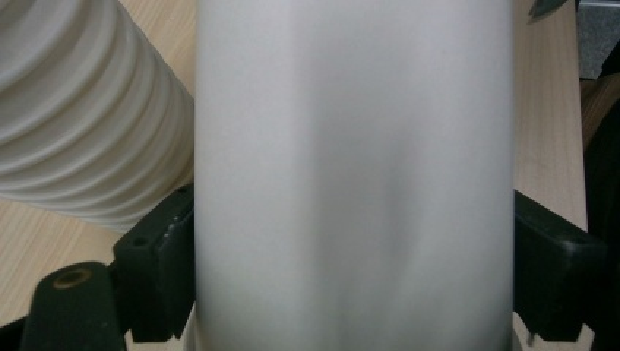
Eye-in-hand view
Depth-wise, which is further back, the spot at (578,195) or the spot at (246,15)?
=> spot at (578,195)
Depth-wise, which is further back, the spot at (571,190) or the spot at (189,50)?
=> spot at (189,50)
Depth-wise, which is further back, the spot at (38,135) or the spot at (540,182)?
=> spot at (540,182)
80 mm — is the spot at (106,253) closer than that to the camera?
=> No
Tell me how far it is between the spot at (246,15) and the spot at (106,253). Measure in mm. Leave out the unit.
=> 177
Using depth, how far is the spot at (571,190) from the spot at (540,182), in mm? Leave out the unit.
=> 15
